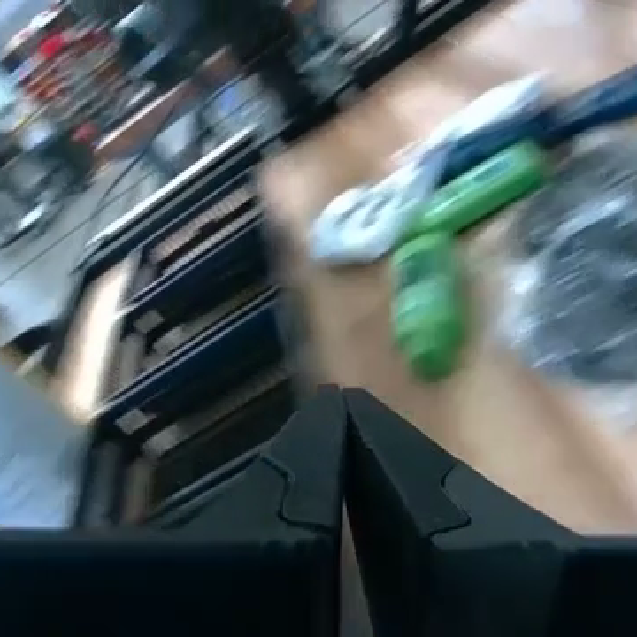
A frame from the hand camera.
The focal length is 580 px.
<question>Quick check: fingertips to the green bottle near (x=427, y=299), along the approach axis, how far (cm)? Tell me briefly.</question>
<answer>Roughly 20.3 cm ahead of the tips.</answer>
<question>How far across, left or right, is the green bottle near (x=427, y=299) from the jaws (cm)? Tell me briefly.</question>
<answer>Roughly 6.3 cm right.</answer>
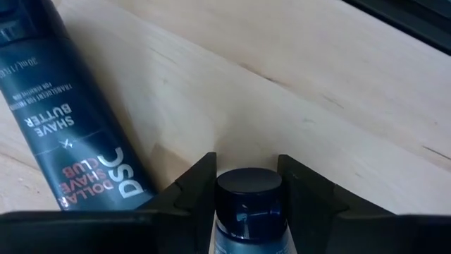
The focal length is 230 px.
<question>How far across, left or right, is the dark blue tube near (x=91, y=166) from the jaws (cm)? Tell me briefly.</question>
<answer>Roughly 6.7 cm left.</answer>
